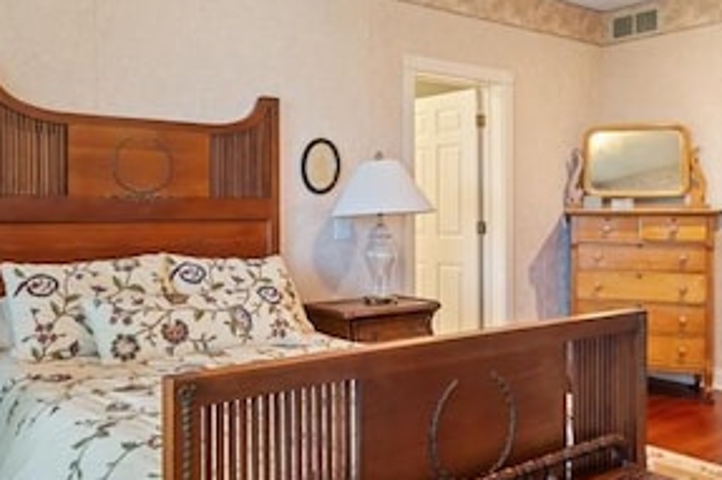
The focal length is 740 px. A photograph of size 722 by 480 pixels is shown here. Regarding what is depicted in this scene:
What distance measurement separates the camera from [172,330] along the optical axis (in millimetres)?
2811

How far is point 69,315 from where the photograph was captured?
8.94 ft

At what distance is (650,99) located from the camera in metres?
5.42

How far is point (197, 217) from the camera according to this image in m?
3.47

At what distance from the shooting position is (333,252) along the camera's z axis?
4081 mm

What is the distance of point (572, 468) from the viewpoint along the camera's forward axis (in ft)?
6.80

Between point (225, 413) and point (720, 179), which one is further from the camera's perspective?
point (720, 179)

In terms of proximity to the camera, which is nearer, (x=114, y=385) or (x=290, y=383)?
(x=290, y=383)

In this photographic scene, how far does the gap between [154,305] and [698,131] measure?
3.98 meters

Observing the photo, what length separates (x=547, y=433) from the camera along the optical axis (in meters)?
2.08

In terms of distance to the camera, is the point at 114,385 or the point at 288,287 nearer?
the point at 114,385

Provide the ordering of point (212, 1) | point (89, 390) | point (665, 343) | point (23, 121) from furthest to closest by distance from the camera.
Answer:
point (665, 343), point (212, 1), point (23, 121), point (89, 390)

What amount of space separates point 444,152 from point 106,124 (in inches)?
109

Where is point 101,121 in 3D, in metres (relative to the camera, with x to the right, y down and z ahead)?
(-1.16, -0.53, 3.17)

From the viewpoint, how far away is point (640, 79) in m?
5.47

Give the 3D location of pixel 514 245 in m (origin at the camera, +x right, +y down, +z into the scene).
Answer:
(1.01, 0.03, 5.10)

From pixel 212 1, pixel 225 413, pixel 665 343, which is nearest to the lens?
pixel 225 413

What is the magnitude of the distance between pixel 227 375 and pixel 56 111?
82.8 inches

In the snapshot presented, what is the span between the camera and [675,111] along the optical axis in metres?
5.28

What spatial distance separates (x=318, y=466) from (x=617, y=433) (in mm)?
1083

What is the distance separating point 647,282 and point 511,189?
105 centimetres

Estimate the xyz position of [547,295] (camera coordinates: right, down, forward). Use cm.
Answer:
(129, 39, 540)

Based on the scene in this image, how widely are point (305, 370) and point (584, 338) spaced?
979 mm
